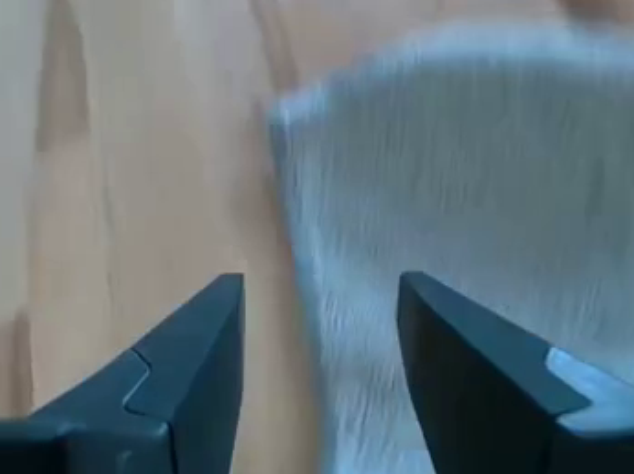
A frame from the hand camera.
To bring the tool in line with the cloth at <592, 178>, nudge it right.
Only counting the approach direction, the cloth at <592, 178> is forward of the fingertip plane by 2.5 in.
